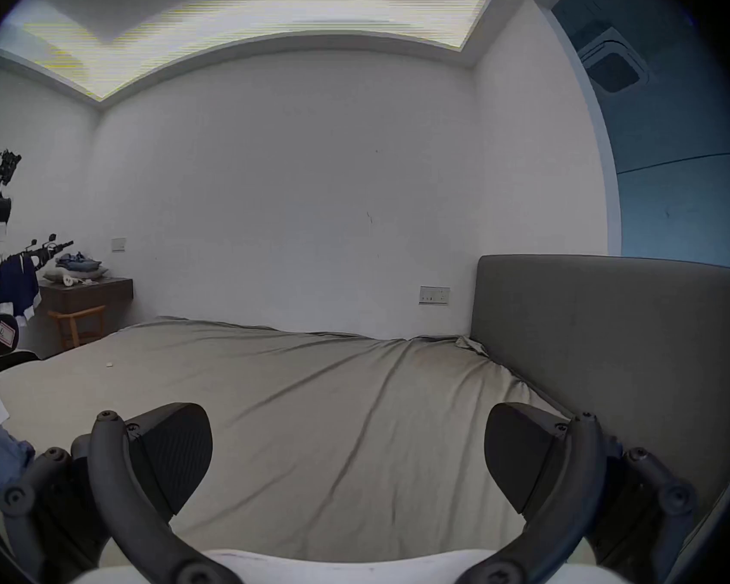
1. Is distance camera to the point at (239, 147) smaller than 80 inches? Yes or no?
Yes
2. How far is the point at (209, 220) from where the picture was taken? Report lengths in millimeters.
About 1209 millimeters
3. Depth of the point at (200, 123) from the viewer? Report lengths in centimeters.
About 110.1 centimeters
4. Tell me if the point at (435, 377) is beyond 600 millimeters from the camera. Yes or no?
Yes
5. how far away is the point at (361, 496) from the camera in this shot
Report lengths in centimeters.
About 35.0 centimeters
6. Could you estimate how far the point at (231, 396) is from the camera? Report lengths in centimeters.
About 61.4 centimeters
